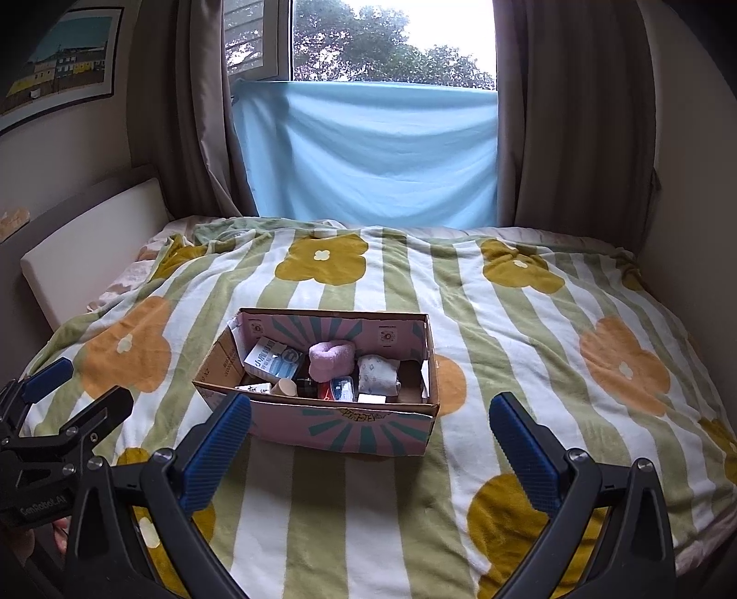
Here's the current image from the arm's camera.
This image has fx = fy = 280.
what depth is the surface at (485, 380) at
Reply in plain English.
The camera is 418 mm from the surface at (485, 380).
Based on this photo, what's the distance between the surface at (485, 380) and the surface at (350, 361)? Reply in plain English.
Approximately 217 mm.
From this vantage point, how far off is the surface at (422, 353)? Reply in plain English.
It's roughly 442 mm from the lens.
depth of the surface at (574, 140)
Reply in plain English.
Somewhere near 671 mm.
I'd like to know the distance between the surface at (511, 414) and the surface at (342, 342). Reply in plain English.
That's roughly 366 mm.
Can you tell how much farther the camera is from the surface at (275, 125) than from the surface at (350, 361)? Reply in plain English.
by 504 mm
